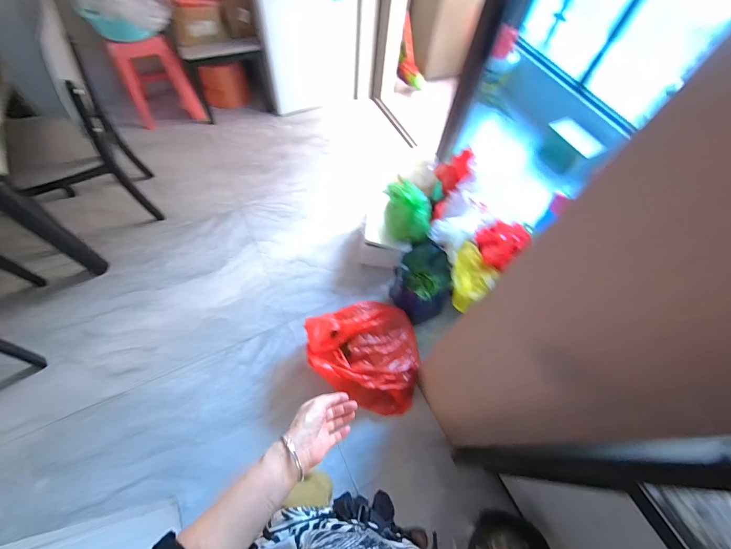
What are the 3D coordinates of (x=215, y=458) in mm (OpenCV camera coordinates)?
(-570, 702, 1231)

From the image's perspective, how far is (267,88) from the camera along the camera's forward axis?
6.850 ft

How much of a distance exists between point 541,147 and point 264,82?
75.40 inches

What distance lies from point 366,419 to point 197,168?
1.717 metres

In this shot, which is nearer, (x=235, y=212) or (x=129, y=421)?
(x=129, y=421)

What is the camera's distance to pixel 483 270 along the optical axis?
1.375 meters

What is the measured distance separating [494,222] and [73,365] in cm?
195.3

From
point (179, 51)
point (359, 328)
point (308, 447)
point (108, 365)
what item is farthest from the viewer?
point (179, 51)

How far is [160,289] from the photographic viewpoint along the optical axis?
1.544 metres

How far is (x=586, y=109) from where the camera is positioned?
190.9 cm

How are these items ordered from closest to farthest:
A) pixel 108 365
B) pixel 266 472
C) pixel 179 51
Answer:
pixel 266 472 < pixel 108 365 < pixel 179 51

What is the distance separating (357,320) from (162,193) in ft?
4.739

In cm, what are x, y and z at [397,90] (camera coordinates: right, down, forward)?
(23.5, -134.2, 235.7)

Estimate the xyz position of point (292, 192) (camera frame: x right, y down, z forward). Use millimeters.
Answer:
(-418, -473, 1860)

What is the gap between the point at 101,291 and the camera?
58.83 inches

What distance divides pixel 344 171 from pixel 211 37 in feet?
3.289

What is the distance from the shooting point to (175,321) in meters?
1.474

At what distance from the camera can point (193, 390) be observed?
136.7 centimetres

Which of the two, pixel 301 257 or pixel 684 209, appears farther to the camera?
pixel 301 257

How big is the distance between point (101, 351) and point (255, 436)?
2.617 ft

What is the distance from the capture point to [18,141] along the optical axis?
1.239 meters

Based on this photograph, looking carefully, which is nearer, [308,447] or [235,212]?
[308,447]

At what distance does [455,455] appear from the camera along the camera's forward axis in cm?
129.0
